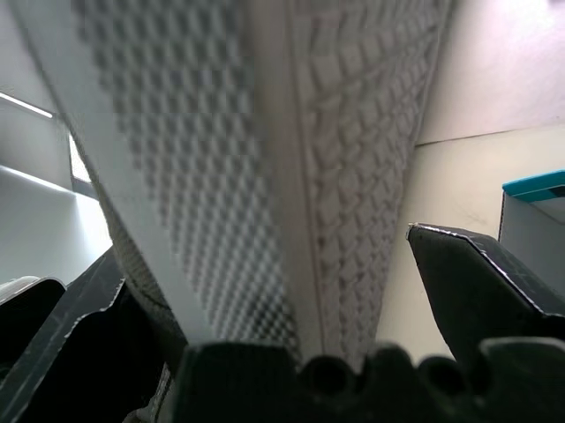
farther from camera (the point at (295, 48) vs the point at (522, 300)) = the point at (522, 300)
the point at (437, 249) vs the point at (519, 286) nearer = the point at (519, 286)
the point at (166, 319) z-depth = 61 millimetres
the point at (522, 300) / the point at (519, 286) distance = 3 millimetres
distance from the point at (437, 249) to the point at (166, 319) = 64 millimetres
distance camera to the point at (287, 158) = 43 millimetres
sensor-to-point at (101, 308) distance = 58 millimetres
